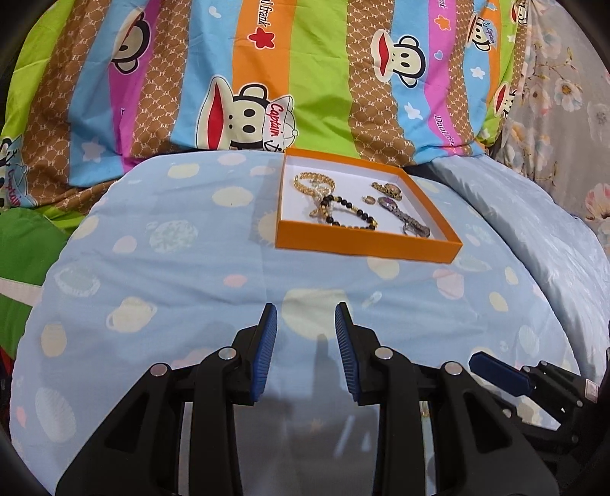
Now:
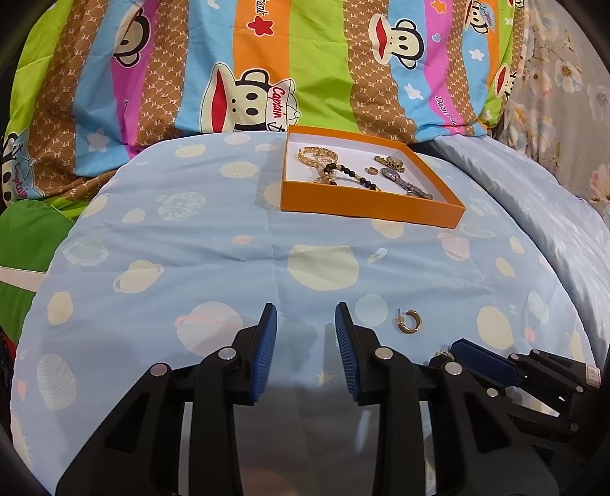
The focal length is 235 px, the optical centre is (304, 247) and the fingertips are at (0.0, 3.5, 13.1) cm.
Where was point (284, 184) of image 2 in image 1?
[280, 222]
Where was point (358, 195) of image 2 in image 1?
[355, 235]
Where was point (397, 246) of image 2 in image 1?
[392, 288]
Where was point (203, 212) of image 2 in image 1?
[195, 245]
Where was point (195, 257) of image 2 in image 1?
[186, 298]
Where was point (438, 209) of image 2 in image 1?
[435, 247]
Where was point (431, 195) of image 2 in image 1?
[429, 227]
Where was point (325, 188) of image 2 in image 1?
[321, 228]
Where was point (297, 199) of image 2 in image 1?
[292, 238]
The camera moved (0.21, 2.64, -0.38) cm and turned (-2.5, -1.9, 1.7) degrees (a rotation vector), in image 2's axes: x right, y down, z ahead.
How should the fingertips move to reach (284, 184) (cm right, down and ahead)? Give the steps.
Match in image 1: (280, 222)
Lens distortion: too large to triangulate
Depth: about 20.1 cm
Right of the camera = (x - centre x) * depth / focal length = (284 - 304) * 20.1 / 235 = -1.7 cm
Down from the camera = (y - centre y) * depth / focal length = (184 - 247) * 20.1 / 235 = -5.4 cm
Offset = (right, down, depth) - fingertips = (-1.7, -5.4, 20.1) - (0.0, 3.5, 13.1) = (-1.7, -8.9, 7.0) cm
Between the fingers? no
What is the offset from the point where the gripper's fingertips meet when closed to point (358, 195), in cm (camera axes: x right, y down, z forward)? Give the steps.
Match in image 1: (355, 235)
Lens distortion: small
Corrected for the turn = (355, 235) rotated by (2.5, 1.9, -1.7) degrees = (363, 223)
Disparity in y = 223 - 195 = 28 px
Pixels from centre = 223 - 247 = -24 px
Depth = (focal length * move down - pixels from centre * move ahead) / disparity = (235 * 2.64 - (-24) * (-0.38)) / 28 = (620.4 - 9.12) / 28 = 611.28 / 28 = 21.8 cm
Right of the camera: about 5.1 cm
Down from the camera: about -5.0 cm
Offset = (right, down, depth) - fingertips = (5.1, -5.0, 21.8) - (0.0, 3.5, 13.1) = (5.1, -8.5, 8.7) cm
Between the fingers? no
